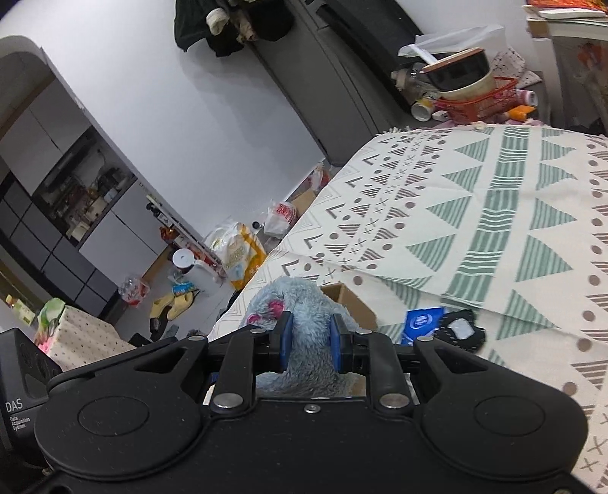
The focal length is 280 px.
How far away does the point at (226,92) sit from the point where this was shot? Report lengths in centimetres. 129.8
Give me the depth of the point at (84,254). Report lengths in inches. 73.3
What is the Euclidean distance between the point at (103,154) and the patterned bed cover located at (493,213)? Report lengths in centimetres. 308.4
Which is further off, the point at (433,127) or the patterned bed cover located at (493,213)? point at (433,127)
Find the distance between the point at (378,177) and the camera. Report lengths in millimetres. 577
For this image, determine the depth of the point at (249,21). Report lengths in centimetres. 96.0
